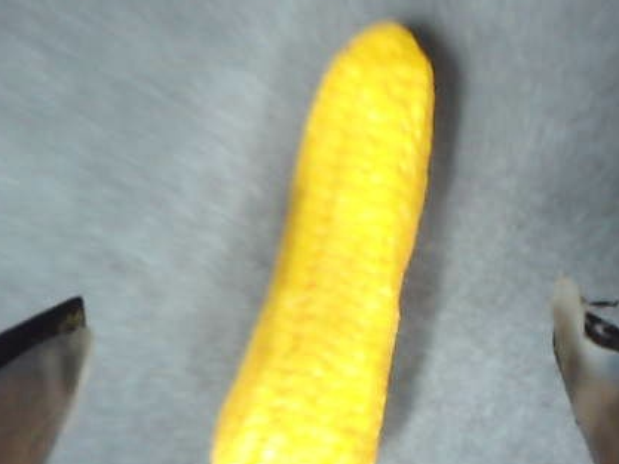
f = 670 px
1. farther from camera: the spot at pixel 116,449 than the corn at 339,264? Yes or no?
yes
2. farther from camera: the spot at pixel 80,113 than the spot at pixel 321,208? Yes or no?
yes
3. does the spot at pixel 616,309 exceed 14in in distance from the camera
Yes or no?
no
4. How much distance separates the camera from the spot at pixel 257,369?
6.6in
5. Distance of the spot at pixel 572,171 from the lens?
7.4in
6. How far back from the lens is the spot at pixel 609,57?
7.3in
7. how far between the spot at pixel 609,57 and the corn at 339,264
3.9in
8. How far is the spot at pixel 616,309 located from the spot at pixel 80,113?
6.6in
